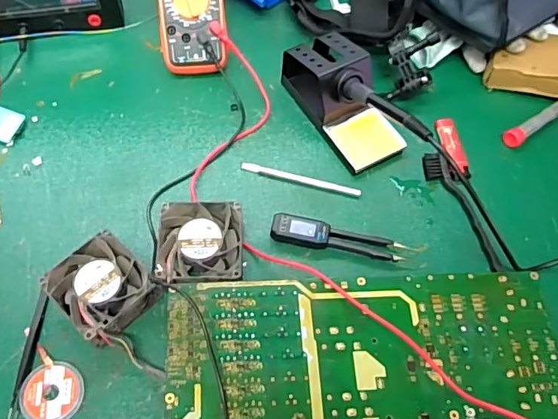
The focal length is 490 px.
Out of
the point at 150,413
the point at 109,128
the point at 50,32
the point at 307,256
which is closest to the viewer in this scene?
the point at 150,413

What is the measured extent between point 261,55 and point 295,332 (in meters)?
0.372

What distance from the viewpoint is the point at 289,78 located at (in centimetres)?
60.9

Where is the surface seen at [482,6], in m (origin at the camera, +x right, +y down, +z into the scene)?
(0.227, -0.227, 0.579)

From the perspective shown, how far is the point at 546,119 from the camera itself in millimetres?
594

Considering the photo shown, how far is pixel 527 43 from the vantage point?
62.2 centimetres

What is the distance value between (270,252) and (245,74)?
0.240 meters

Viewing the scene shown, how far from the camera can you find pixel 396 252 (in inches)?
20.13

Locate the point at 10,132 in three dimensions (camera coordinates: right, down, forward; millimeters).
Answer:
(-310, -89, 559)

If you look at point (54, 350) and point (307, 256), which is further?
point (307, 256)

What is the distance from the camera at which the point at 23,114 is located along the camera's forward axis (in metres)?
0.572

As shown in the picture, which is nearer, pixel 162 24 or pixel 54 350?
pixel 54 350

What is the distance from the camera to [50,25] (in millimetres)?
628

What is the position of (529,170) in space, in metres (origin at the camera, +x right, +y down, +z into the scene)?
(0.283, -0.043, 0.575)

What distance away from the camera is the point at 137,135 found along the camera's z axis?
0.571m

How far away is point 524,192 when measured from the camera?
55.9 cm

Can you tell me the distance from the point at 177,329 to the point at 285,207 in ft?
0.599

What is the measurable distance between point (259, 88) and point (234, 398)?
14.46 inches

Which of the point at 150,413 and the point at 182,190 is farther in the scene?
the point at 182,190

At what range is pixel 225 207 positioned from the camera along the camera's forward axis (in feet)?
1.595

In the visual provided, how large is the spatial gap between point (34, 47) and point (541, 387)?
684 mm

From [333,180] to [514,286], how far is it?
0.684ft

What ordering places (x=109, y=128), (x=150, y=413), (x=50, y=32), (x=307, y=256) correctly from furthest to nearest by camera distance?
(x=50, y=32) > (x=109, y=128) > (x=307, y=256) > (x=150, y=413)
